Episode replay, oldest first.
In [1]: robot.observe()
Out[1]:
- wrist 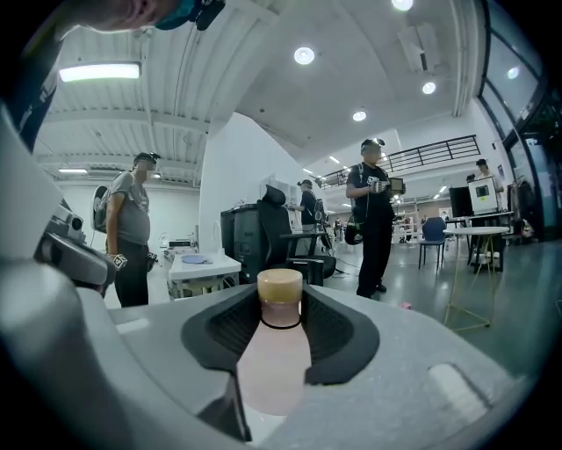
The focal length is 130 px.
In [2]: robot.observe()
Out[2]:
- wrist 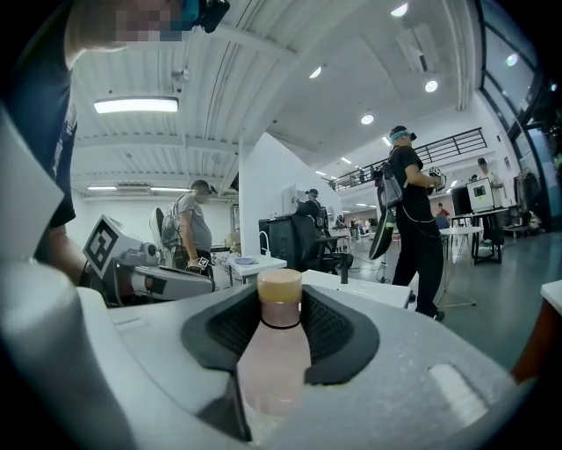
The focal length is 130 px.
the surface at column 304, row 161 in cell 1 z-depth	6.92 metres.
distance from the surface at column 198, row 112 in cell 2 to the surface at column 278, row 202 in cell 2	2.28 metres.
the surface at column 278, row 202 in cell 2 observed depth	3.05 metres.
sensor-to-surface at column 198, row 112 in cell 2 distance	1.38 metres.
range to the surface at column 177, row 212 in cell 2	1.04 metres.
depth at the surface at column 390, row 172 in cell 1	4.04 metres.
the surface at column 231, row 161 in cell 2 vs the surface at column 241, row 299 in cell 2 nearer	The surface at column 241, row 299 in cell 2.
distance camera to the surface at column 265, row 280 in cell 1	0.09 metres.
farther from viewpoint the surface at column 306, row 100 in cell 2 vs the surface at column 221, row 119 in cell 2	The surface at column 306, row 100 in cell 2.
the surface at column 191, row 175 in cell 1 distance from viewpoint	3.46 metres.
